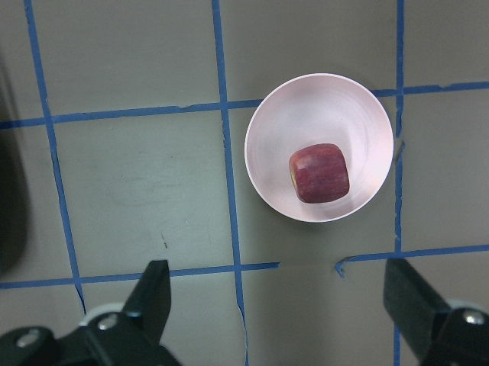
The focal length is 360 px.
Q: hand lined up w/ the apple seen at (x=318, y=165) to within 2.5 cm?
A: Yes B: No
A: B
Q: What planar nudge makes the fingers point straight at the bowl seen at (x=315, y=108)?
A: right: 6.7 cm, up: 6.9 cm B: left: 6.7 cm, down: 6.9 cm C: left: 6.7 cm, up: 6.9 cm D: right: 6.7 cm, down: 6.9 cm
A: A
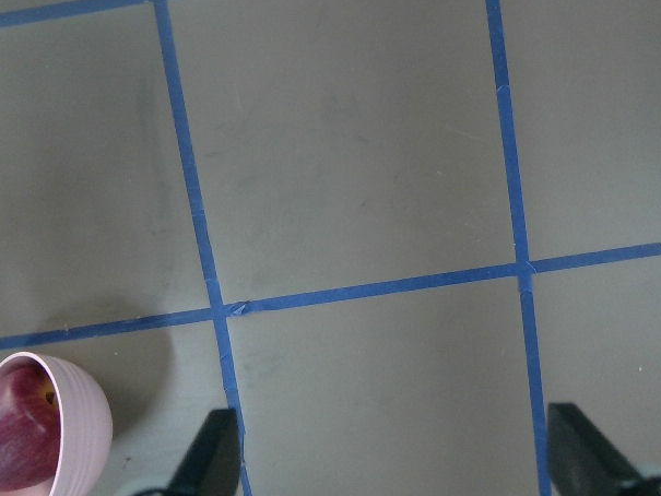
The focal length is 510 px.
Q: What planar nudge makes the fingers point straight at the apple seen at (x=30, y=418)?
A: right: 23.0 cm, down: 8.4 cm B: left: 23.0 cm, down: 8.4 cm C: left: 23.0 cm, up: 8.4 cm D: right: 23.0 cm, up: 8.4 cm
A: B
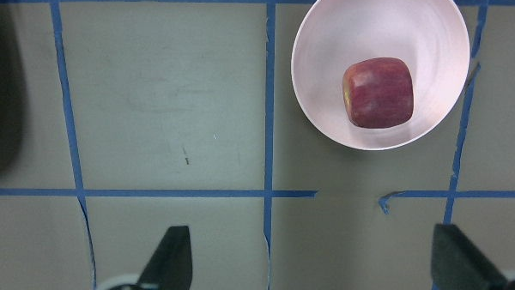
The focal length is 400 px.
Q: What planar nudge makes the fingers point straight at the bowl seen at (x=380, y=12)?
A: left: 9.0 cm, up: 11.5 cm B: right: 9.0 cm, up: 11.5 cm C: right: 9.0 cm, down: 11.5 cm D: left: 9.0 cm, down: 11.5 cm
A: B
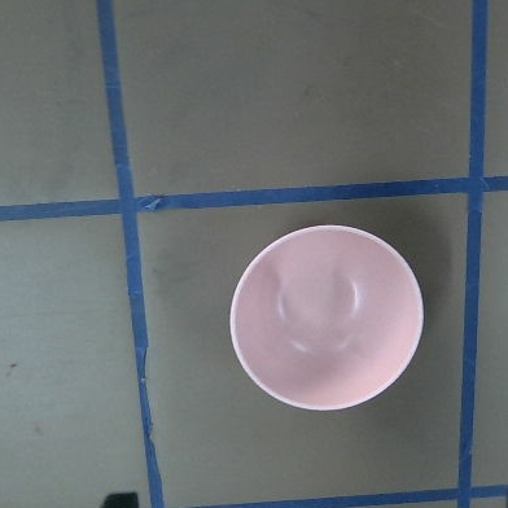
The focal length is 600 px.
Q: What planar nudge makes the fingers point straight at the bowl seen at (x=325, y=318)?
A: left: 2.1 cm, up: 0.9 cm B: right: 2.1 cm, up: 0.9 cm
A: B
